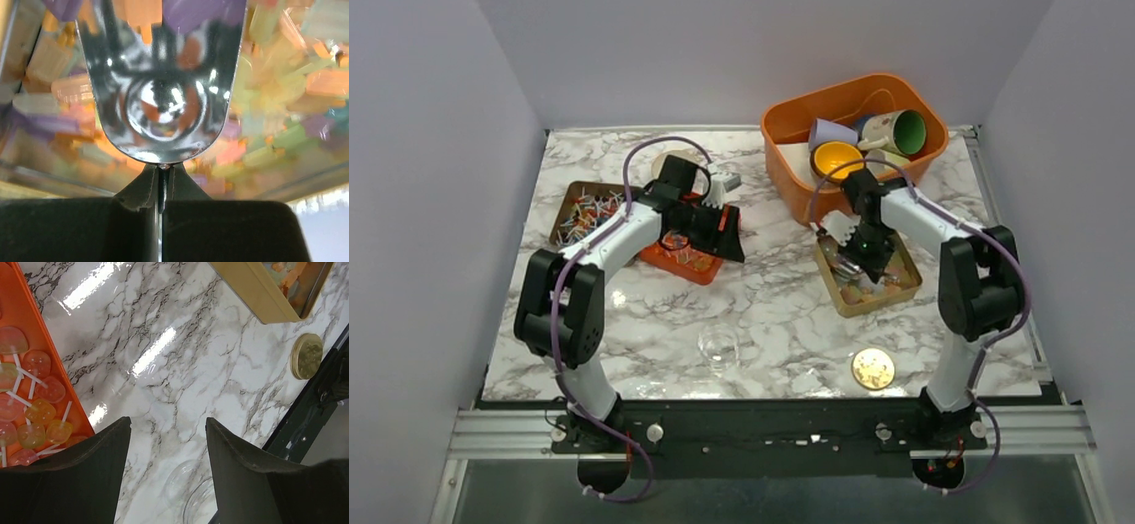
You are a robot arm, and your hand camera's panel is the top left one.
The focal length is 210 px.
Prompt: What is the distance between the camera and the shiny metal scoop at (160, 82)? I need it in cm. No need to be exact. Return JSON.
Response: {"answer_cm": 10}

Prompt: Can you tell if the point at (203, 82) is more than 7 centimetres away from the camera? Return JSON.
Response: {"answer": true}

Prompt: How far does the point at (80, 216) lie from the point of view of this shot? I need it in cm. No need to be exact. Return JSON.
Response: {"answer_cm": 3}

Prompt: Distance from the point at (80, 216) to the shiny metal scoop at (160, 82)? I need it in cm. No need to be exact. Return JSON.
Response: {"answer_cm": 8}

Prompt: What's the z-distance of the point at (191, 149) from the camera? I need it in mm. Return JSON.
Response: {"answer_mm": 112}

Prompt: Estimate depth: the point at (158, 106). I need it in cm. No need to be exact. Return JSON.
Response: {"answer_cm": 11}

